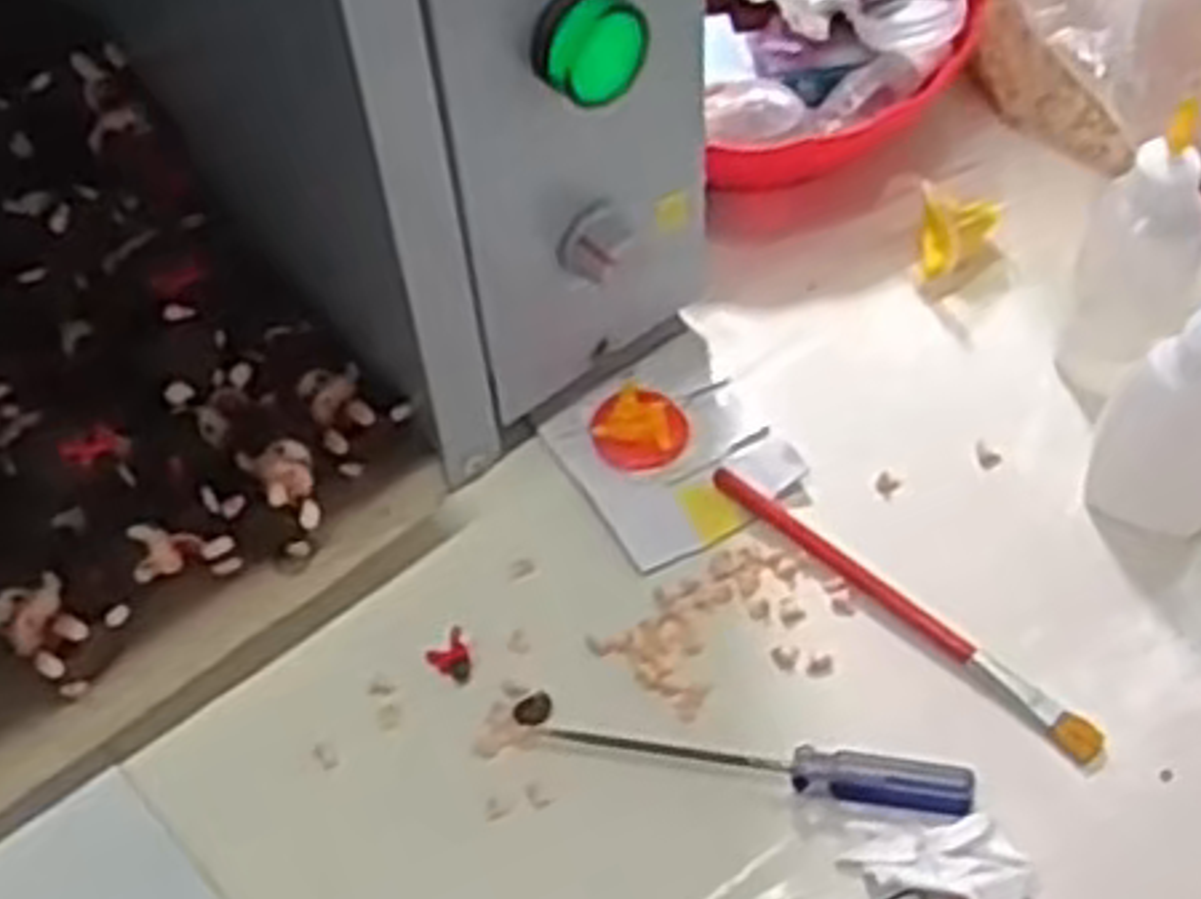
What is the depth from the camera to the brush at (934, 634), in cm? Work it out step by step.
Edge pixels: (718, 470), (1103, 757)
Real size parallel to the image plane: about 14.6 cm
Size in pixels = sqrt((1103 - 718)^2 + (757 - 470)^2) = 480 px
Focal length: about 1550 px
Distance = focal length * real size / size in pixels = 1550 * 14.6 / 480 = 47.1 cm
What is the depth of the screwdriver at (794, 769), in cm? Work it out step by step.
Edge pixels: (544, 736), (975, 794)
Real size parallel to the image plane: about 12.3 cm
Size in pixels = sqrt((975 - 544)^2 + (794 - 736)^2) = 435 px
Distance = focal length * real size / size in pixels = 1550 * 12.3 / 435 = 43.8 cm
